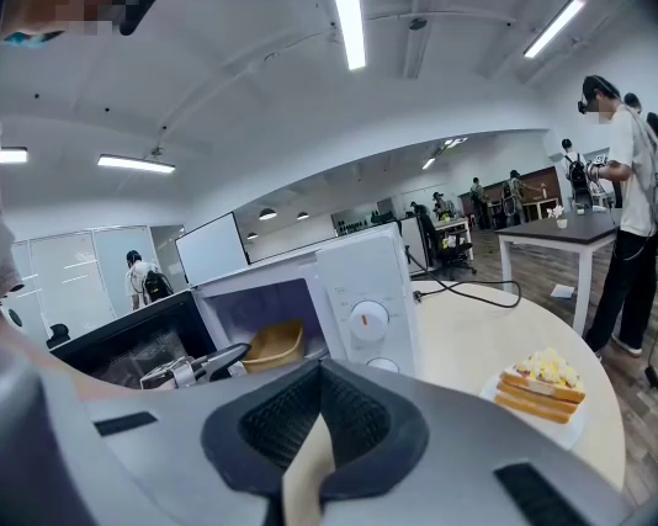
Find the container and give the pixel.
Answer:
(275,345)

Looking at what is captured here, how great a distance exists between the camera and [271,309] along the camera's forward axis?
1.843 feet

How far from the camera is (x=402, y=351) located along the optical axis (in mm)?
184

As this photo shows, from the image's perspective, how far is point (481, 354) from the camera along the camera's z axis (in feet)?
0.838

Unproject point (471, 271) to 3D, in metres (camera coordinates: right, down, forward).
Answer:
(2.219, 0.132, 2.507)

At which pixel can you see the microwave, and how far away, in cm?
[362, 301], 18.5 cm

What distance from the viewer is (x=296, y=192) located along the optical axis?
386.7 centimetres

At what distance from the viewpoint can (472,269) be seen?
2466 mm

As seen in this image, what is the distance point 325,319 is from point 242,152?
11.852ft

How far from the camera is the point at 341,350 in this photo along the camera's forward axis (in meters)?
0.242

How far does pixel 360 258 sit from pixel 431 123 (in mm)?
3439

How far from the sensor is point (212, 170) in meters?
2.969

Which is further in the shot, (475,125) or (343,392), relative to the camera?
(475,125)

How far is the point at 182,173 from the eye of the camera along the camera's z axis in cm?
294.0

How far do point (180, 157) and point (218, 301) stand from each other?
376.6cm

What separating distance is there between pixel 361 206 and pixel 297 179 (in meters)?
1.610

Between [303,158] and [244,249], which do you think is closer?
[244,249]

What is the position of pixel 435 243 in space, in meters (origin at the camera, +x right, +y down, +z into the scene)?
(1.798, -0.333, 2.897)

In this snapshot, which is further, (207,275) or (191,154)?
(191,154)
